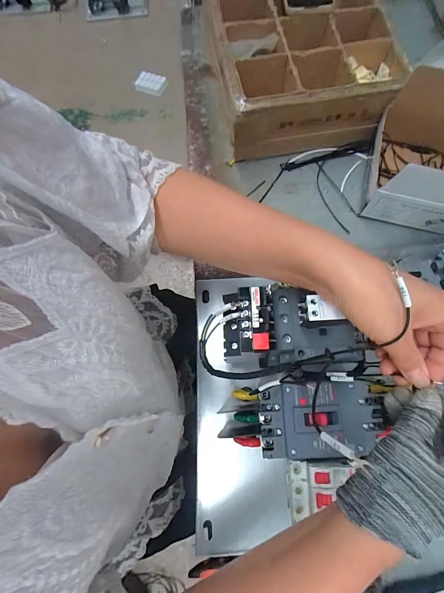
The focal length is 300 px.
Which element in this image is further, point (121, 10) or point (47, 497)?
point (121, 10)

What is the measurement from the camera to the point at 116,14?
4.797 ft

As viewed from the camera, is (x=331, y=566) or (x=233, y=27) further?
(x=233, y=27)

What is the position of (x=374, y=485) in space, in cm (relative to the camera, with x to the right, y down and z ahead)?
(10.6, 12.9, 19.9)

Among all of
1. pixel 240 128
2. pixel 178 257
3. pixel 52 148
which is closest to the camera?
pixel 52 148

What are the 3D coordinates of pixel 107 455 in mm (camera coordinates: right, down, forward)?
(-78, 110, 222)

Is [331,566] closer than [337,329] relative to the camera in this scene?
Yes

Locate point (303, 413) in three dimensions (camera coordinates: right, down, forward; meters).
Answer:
(0.087, 0.121, 0.308)

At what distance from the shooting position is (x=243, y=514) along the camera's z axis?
439mm

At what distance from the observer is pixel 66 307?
0.632ft

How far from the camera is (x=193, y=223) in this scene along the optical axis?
269 mm

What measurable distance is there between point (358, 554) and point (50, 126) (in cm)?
33.6

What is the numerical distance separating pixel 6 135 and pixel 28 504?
0.21m

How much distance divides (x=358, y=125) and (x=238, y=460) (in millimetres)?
574

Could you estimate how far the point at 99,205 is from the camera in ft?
0.79

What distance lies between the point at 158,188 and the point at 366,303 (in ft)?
0.67

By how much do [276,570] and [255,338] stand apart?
0.548 ft

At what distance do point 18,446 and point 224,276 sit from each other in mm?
298

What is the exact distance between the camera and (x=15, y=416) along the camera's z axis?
0.18m

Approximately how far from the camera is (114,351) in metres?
0.21

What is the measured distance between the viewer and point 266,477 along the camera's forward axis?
18.10 inches

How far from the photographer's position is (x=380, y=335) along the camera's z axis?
21.4cm

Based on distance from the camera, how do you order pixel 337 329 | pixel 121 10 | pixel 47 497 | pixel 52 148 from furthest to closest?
pixel 121 10 → pixel 337 329 → pixel 52 148 → pixel 47 497
